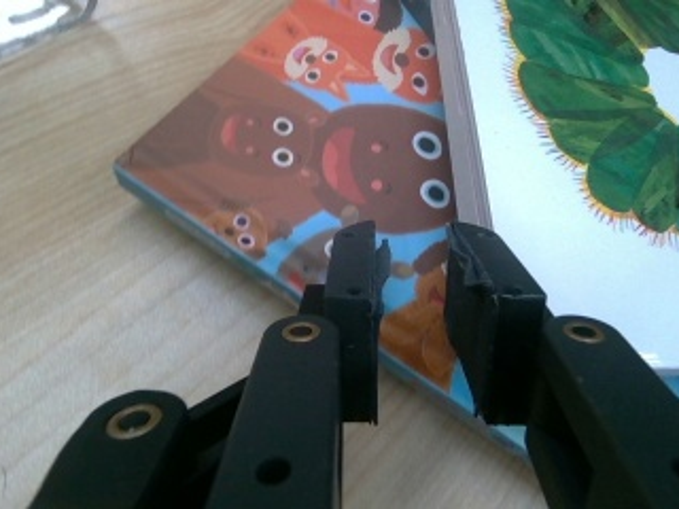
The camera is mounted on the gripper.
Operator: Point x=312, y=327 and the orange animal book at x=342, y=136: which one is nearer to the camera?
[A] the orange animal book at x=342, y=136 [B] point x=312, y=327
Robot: B
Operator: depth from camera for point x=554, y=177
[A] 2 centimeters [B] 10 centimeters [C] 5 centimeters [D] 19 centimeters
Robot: B
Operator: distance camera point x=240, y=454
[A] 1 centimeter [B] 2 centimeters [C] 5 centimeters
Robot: C
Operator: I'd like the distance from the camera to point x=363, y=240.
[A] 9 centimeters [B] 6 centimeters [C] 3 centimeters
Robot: A
